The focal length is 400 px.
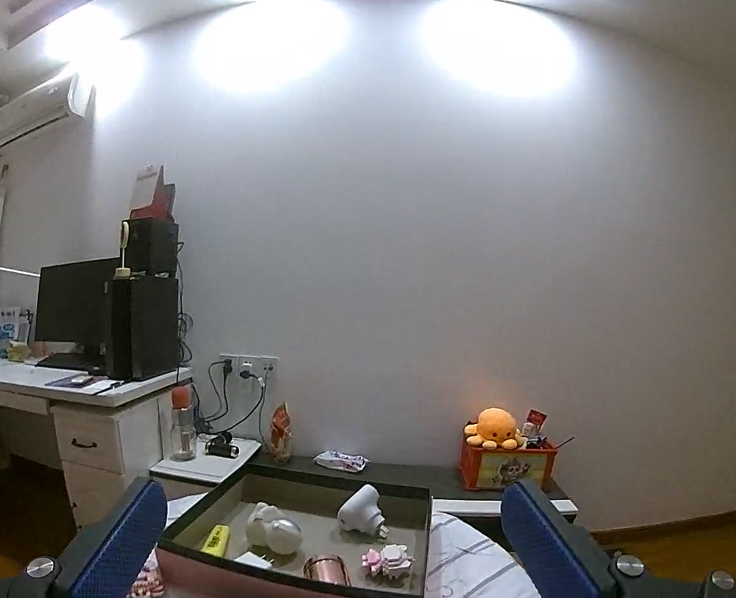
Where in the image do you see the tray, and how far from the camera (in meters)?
(287,585), 0.283 meters

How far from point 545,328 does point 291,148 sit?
3.951ft

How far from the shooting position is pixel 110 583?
0.187 feet

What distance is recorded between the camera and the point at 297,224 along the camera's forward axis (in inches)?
58.86

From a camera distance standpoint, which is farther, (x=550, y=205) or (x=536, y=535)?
(x=550, y=205)

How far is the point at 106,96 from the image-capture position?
5.209ft

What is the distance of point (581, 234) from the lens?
1445mm

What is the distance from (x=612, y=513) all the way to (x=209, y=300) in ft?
6.595

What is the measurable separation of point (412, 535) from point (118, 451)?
0.970 m

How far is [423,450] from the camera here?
4.756 ft

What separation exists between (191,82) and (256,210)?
77.6 centimetres

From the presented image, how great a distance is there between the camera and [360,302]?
58.08 inches

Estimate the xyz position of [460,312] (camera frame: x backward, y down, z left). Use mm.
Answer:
(-1458, 44, -340)

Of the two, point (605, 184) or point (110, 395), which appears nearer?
point (110, 395)

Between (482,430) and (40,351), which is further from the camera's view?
(40,351)

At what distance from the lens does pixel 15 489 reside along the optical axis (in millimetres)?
1334

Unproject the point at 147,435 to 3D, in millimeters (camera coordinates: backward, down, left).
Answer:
(-1133, 434, 734)

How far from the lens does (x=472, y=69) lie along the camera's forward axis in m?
1.484
